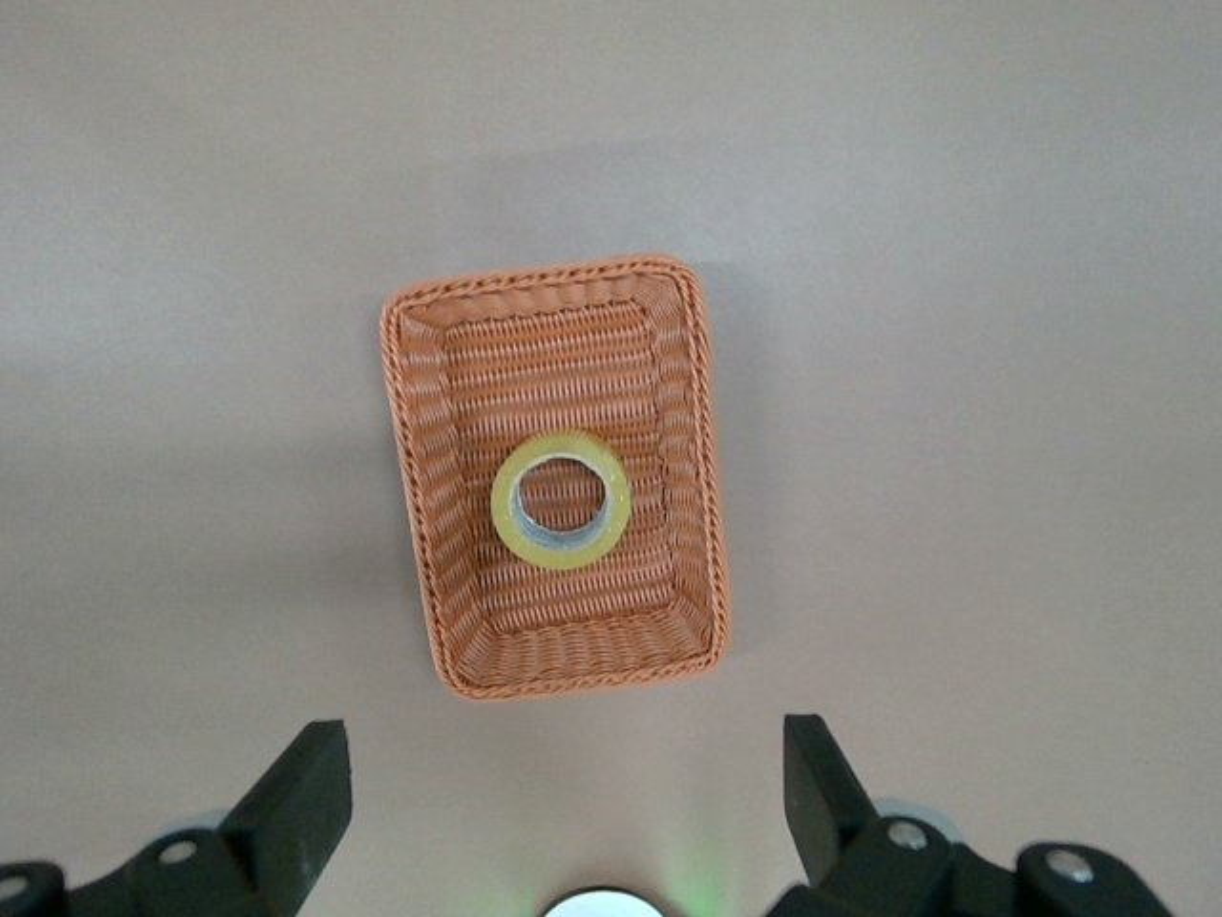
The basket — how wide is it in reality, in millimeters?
243 millimeters
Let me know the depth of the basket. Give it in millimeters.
615 millimeters
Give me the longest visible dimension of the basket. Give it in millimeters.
341 millimeters
